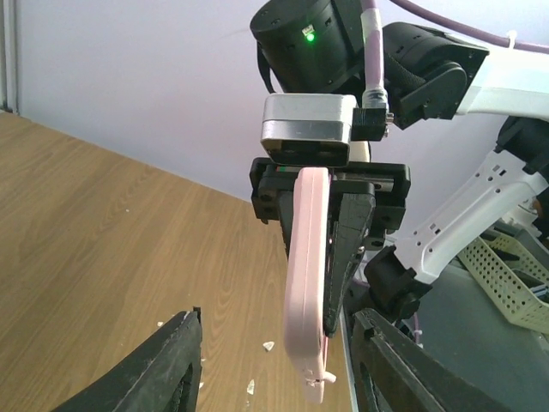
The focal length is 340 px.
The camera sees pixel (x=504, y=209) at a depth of 416 mm.
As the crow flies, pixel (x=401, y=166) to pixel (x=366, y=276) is 344 mm.
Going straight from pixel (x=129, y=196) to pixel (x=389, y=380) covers 598 mm.
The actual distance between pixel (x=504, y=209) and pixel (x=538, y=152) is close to 74 mm.
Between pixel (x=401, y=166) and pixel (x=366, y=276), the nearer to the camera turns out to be pixel (x=401, y=166).
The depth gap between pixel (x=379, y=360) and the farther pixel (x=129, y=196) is 521 mm.
